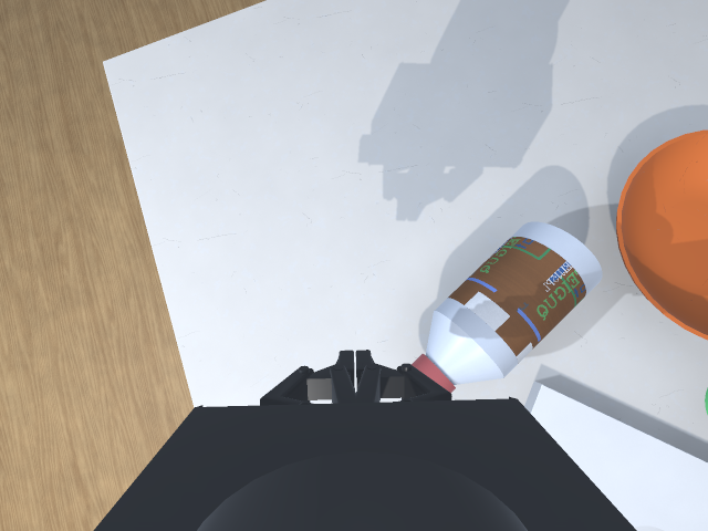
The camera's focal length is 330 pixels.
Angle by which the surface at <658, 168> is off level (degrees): 43°
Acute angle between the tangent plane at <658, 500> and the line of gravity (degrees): 90°
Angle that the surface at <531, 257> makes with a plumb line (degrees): 59°
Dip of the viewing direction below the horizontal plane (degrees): 80°
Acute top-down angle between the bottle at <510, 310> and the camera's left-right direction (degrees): 43°
